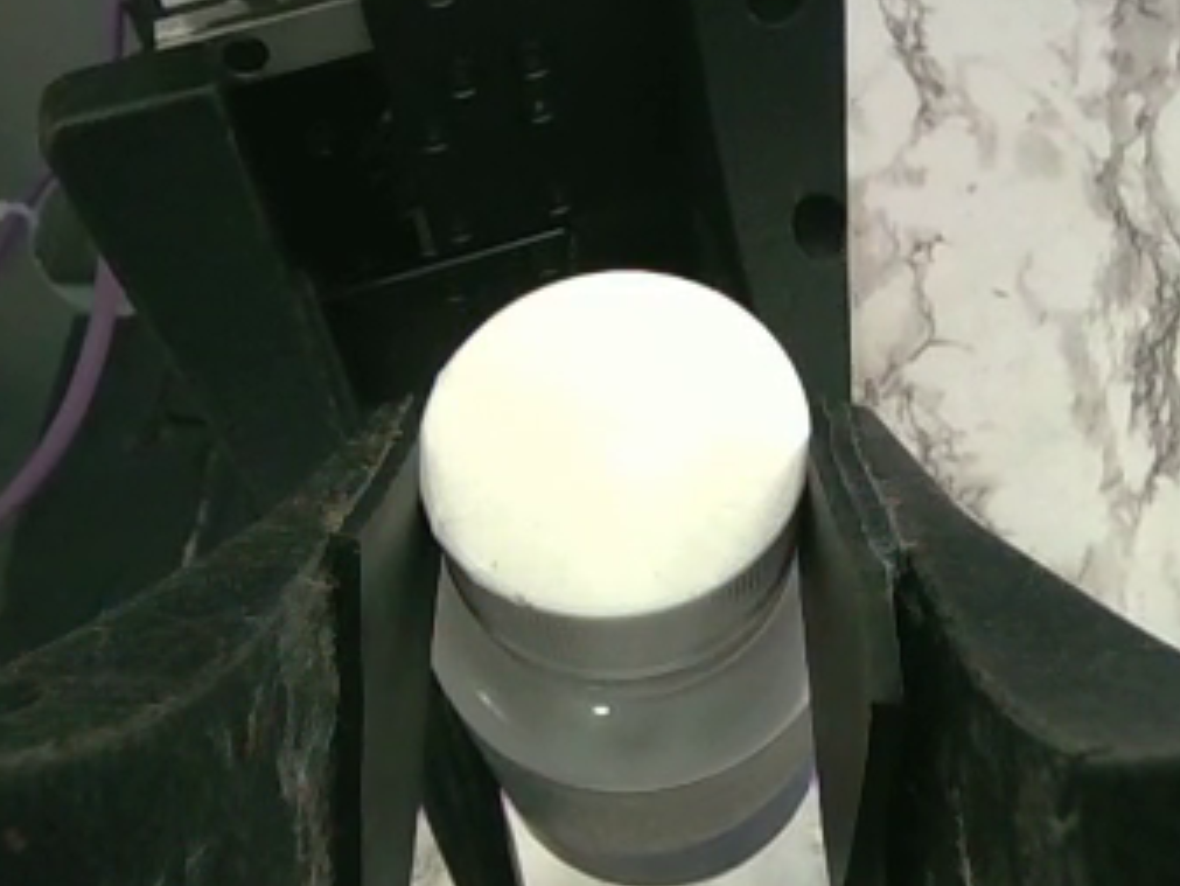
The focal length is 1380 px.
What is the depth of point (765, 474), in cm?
13.0
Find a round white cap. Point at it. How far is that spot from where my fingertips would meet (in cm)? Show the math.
Where the fingertips would meet: at (626, 428), depth ≈ 14.9 cm
Round white cap: at (618, 428), depth ≈ 13.4 cm
Ahead = object depth − fingertip depth = 13.4 − 14.9 = -1.5 cm
Right of the fingertips ≈ 0.0 cm
Down from the fingertips ≈ -0.2 cm
Total distance = √(ahead² + right² + down²) = √((-1.5)² + 0.0² + (-0.2)²) = 1.5 cm
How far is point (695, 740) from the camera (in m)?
0.145
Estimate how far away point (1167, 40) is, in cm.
66.6
